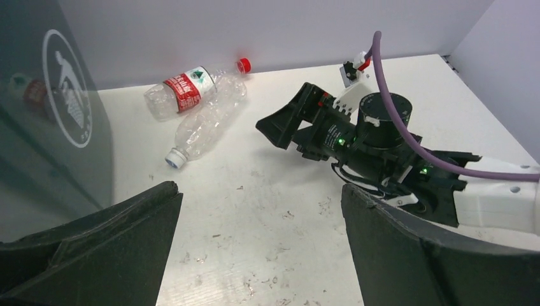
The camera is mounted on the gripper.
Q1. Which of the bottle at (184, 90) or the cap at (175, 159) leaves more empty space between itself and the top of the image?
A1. the cap

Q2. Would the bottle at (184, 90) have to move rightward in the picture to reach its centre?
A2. yes

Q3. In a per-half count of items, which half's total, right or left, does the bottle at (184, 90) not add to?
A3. right

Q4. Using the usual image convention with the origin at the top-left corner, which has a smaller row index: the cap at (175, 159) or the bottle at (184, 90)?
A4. the bottle

